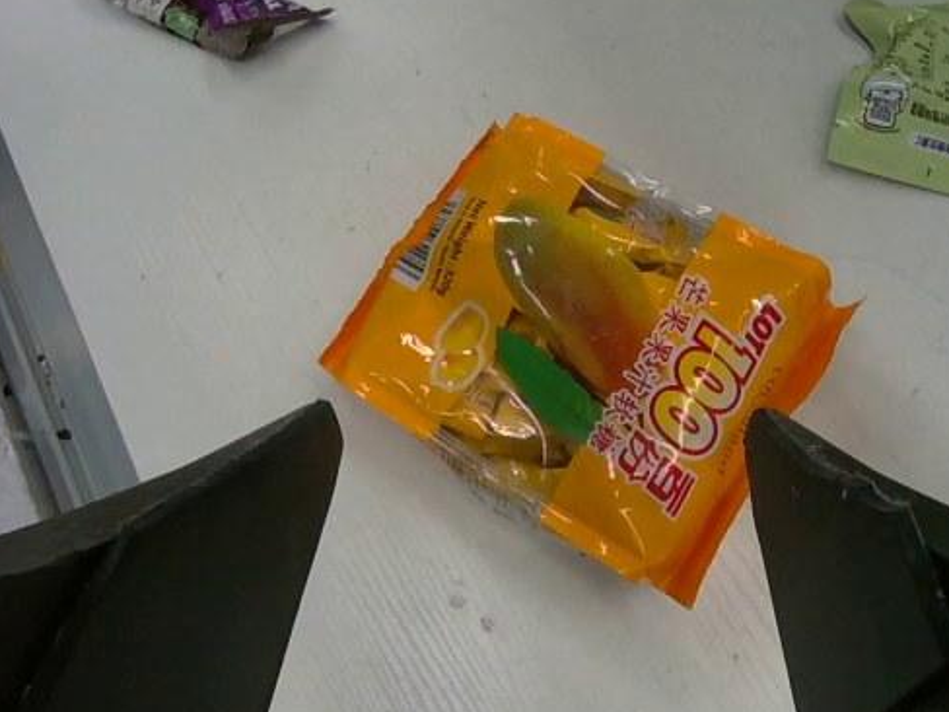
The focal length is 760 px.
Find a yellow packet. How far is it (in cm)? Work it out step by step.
Location: (578, 329)
Opposite edges: (495, 499), (670, 194)
Size in pixels = sqrt((670 - 495)^2 + (499 - 194)^2) = 352 px
Physical size ≈ 13.0 cm
Depth = focal length * physical size / size in pixels = 760 * 13.0 / 352 = 28.1 cm
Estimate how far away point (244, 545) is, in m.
0.109
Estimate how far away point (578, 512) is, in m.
0.256
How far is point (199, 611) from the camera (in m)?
0.096
